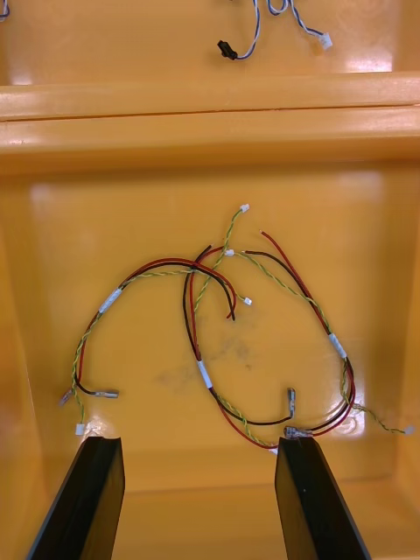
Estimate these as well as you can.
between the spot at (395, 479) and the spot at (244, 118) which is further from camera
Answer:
The spot at (395, 479).
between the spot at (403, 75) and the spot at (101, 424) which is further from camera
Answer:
The spot at (101, 424).
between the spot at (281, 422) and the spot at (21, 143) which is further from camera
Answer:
The spot at (281, 422).
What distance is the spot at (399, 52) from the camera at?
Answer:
Approximately 224 millimeters.
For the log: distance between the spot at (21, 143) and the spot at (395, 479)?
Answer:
Approximately 374 millimeters.
